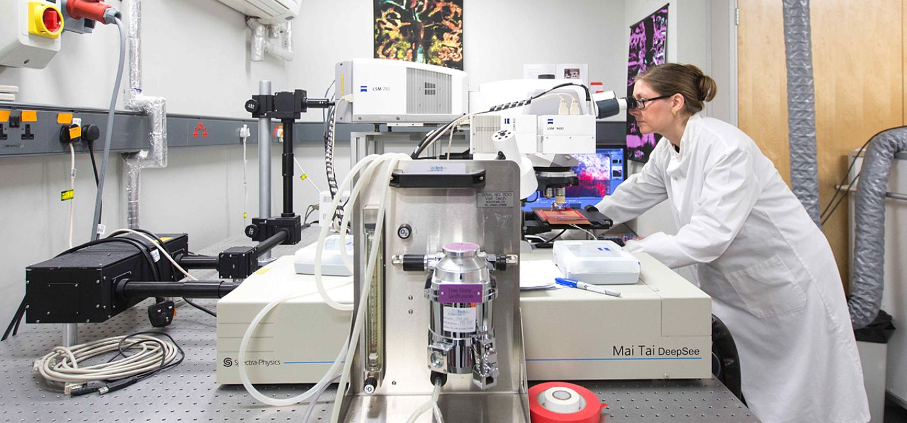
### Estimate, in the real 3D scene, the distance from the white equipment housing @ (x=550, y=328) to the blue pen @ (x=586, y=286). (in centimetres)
11.6 cm

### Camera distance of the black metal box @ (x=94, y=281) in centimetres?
133.1 cm

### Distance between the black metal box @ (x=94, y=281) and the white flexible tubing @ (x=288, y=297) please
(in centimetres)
45.9 cm

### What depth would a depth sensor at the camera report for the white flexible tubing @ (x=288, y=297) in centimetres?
116.8 cm

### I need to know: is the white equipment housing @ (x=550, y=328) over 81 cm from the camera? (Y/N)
Y

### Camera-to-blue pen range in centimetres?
123.6 cm

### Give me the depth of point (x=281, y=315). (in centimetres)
115.7 cm

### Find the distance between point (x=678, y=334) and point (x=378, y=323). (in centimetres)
53.2 cm

